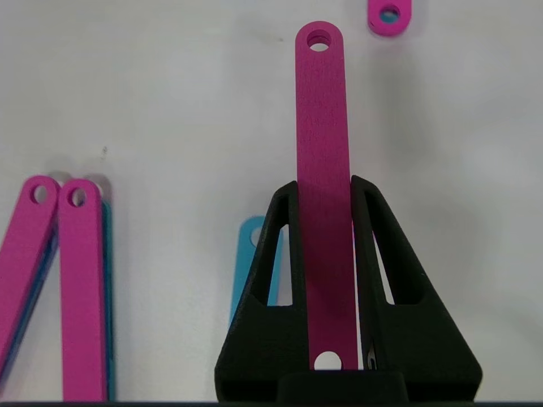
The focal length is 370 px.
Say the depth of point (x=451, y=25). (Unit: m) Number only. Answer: 0.171
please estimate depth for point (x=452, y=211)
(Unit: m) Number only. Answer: 0.164
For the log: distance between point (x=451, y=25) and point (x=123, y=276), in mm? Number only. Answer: 201
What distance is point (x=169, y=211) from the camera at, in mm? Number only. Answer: 186
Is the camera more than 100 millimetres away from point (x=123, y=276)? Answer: Yes
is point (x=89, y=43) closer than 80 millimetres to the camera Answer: No
